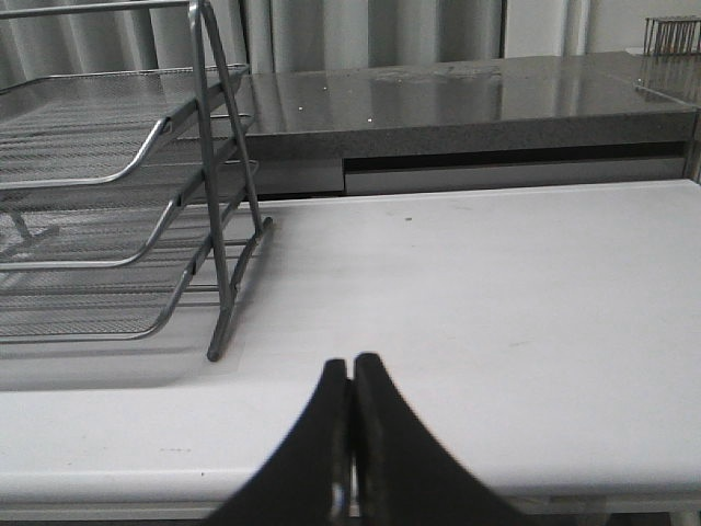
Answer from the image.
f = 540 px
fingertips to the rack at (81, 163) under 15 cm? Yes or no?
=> no
